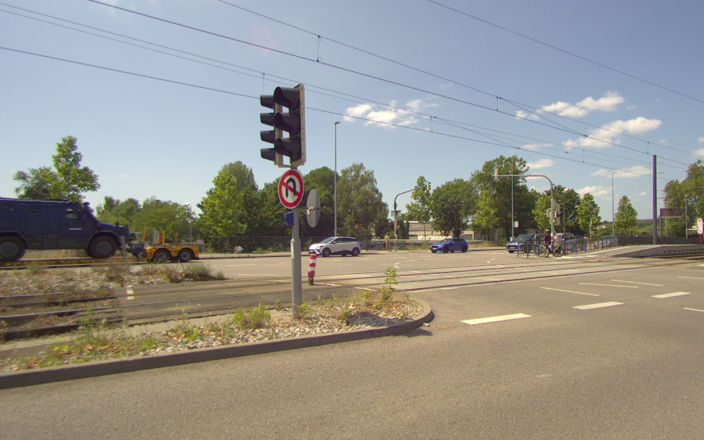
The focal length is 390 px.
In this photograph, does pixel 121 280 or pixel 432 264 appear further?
pixel 432 264

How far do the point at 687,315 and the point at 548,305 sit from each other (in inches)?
85.7

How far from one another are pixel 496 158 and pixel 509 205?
8.86 metres

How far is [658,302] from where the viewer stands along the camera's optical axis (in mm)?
7939

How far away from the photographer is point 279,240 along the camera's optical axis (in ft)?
198

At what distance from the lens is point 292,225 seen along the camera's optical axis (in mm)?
72846

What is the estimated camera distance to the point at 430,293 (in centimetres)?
845

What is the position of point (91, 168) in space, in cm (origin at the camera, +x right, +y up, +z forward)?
(-1863, 355, 2862)

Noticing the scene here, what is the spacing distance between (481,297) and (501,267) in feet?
25.4

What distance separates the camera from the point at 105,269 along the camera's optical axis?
38.8 feet

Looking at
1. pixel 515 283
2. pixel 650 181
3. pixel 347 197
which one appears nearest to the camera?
pixel 515 283

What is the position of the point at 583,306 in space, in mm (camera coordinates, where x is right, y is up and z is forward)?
(4384, -1572, 7361)

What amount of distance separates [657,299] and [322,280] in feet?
25.5

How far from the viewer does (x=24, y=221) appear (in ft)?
61.6

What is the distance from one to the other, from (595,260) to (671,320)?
14569 millimetres

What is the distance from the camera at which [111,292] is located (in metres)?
8.98

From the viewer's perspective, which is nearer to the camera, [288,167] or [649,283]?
[288,167]

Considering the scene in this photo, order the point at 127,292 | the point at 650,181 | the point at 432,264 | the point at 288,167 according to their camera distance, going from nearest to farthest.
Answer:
1. the point at 288,167
2. the point at 127,292
3. the point at 432,264
4. the point at 650,181

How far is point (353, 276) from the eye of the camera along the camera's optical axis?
468 inches

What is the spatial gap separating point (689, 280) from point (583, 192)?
64075mm

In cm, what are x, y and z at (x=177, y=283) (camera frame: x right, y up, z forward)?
(-454, -158, 1030)

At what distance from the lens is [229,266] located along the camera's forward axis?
15.7 meters

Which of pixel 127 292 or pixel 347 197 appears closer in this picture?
pixel 127 292
